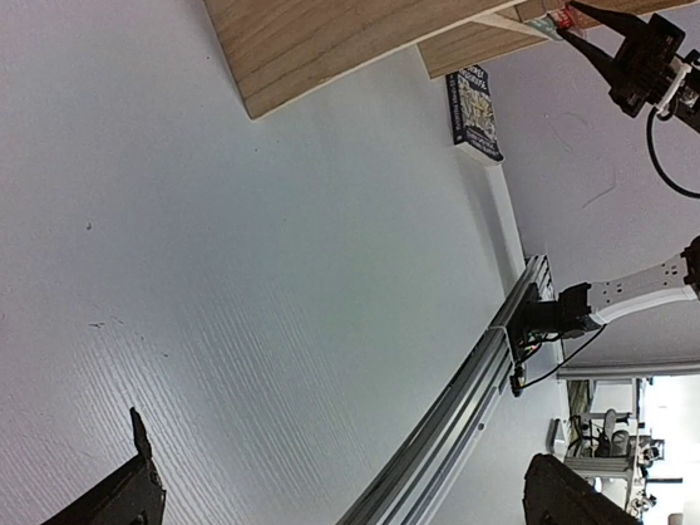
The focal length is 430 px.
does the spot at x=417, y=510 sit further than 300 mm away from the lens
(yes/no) Yes.
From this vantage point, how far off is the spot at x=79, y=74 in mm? 233 mm.
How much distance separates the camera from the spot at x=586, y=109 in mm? 720 mm.
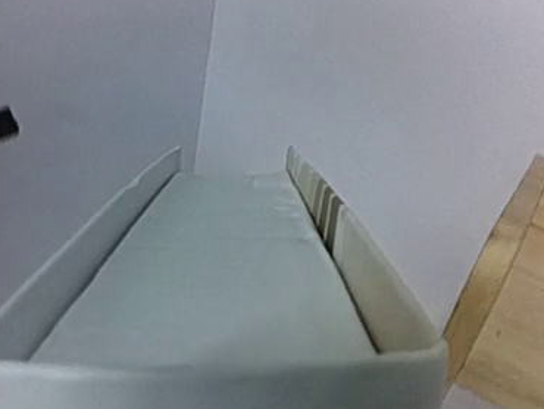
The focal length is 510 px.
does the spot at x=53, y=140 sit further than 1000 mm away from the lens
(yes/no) No.
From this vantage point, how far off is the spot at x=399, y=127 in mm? 586 mm.
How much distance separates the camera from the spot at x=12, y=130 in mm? 360 mm.
